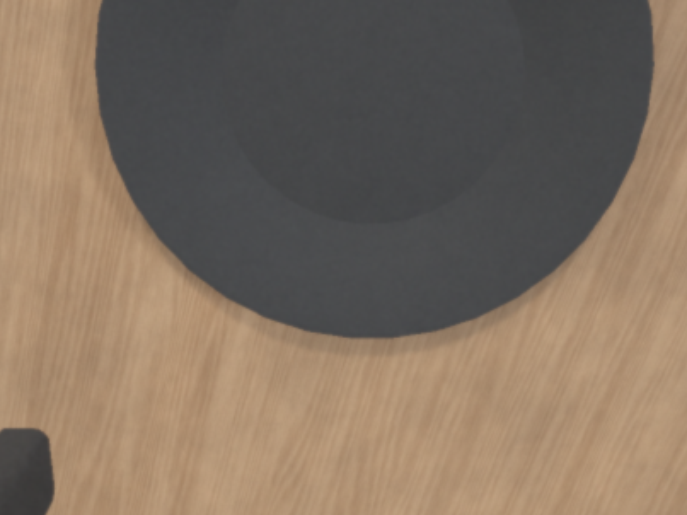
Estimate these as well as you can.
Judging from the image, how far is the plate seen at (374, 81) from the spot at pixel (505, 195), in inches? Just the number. 2.9
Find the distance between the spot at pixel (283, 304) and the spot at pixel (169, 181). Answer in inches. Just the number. 2.8
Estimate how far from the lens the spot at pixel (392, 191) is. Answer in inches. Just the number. 15.3
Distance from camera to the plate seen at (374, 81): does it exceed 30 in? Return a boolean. false
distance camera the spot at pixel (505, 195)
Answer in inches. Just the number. 15.1
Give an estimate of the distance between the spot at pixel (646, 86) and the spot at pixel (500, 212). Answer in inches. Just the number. 3.1
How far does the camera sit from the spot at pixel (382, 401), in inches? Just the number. 16.9
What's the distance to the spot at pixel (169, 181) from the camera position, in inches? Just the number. 14.7
